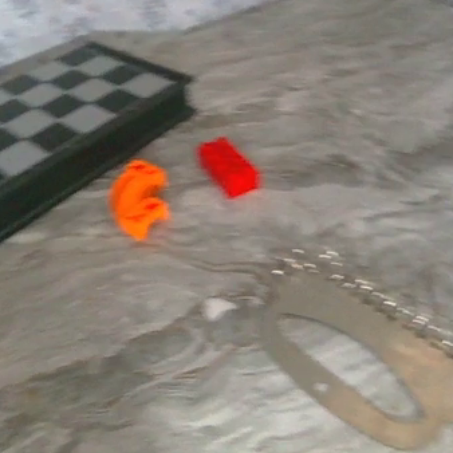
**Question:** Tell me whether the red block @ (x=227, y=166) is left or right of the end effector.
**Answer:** Right

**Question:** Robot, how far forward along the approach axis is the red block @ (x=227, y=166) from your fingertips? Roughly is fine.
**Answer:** Approx. 35 centimetres

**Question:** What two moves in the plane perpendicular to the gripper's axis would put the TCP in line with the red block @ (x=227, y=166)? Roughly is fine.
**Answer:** Right: 2 centimetres / down: 14 centimetres

